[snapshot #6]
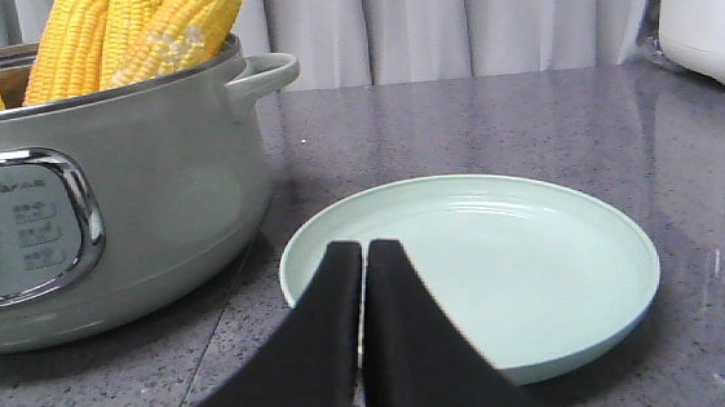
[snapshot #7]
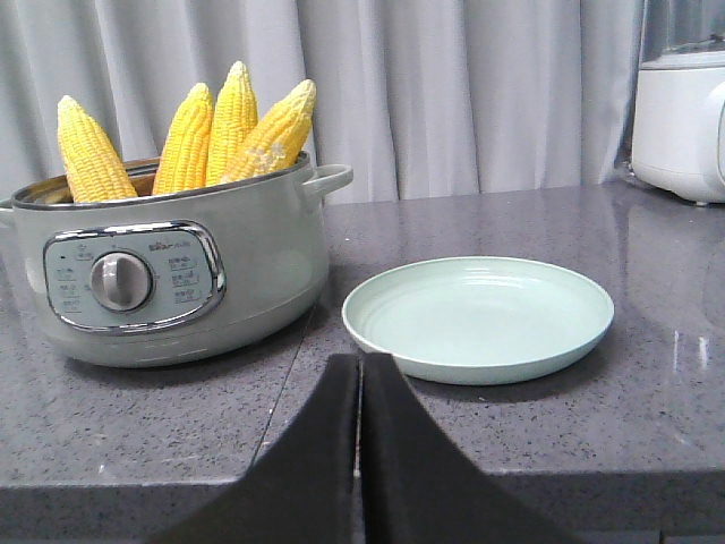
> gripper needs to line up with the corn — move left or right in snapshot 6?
Left.
